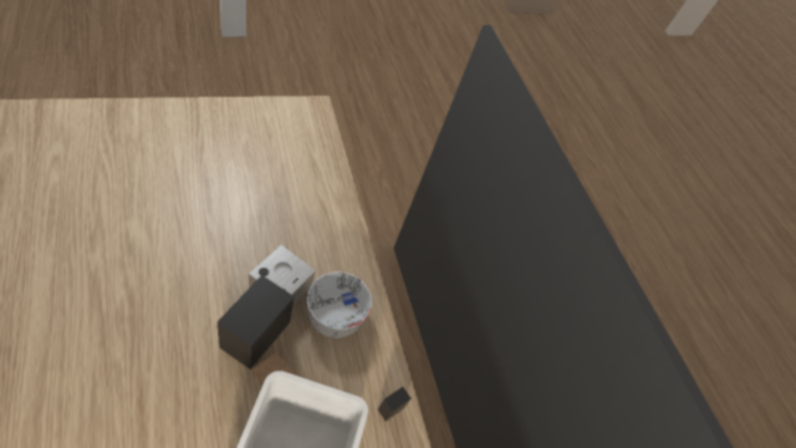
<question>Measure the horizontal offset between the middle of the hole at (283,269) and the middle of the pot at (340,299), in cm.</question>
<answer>10.6</answer>
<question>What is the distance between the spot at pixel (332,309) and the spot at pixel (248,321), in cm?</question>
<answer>17.4</answer>
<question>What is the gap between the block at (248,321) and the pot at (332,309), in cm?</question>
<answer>2.6</answer>
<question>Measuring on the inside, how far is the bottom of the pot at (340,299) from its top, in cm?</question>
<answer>4.5</answer>
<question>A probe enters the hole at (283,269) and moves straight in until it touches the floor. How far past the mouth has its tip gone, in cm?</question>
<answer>0.6</answer>
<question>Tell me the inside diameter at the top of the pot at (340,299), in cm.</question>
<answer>10.3</answer>
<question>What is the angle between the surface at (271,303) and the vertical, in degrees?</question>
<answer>90</answer>
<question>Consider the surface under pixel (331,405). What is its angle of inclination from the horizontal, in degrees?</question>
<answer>90</answer>
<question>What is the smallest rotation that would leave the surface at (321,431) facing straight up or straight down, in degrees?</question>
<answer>0</answer>
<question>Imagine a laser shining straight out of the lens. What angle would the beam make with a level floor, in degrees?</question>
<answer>52</answer>
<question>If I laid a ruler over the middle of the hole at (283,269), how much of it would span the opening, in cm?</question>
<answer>2.9</answer>
